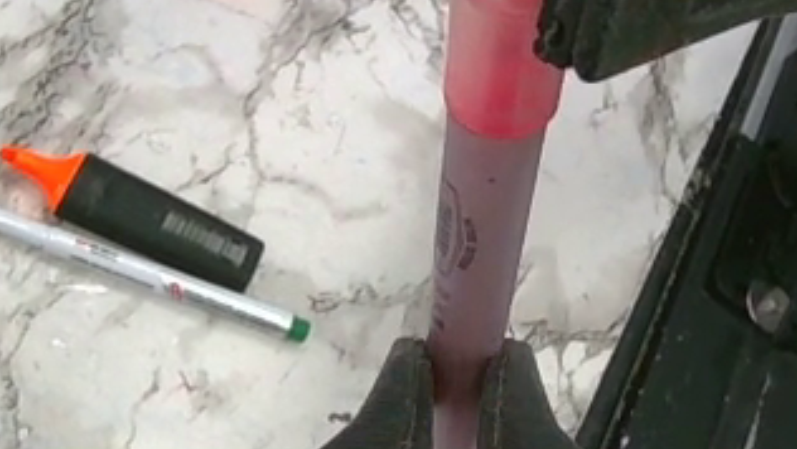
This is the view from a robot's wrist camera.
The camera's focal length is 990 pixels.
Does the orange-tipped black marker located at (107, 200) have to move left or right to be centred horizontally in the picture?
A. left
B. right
B.
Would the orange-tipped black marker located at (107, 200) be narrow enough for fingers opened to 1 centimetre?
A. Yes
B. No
B.
